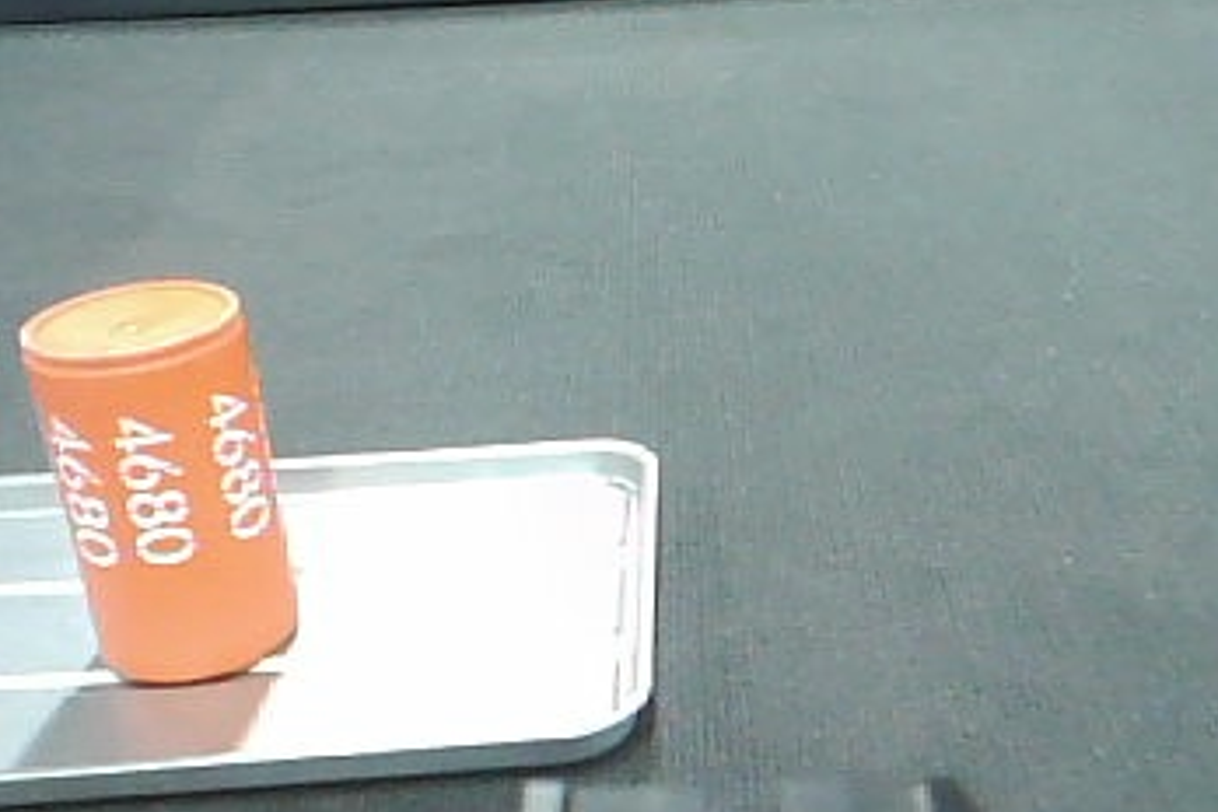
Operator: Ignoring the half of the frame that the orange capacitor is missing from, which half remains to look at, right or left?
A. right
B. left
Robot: B
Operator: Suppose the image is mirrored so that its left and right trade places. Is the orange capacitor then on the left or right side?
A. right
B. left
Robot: A
